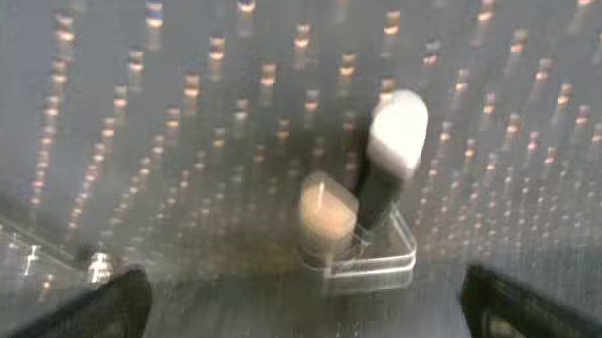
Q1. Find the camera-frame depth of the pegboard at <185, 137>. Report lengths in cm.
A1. 12.2 centimeters.

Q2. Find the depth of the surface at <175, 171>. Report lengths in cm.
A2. 13.7 centimeters.

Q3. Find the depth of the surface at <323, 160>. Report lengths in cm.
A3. 13.5 centimeters.

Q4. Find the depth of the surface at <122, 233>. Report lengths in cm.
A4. 17.9 centimeters.

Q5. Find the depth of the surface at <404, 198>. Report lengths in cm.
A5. 15.9 centimeters.

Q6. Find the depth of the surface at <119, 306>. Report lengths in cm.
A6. 8.5 centimeters.

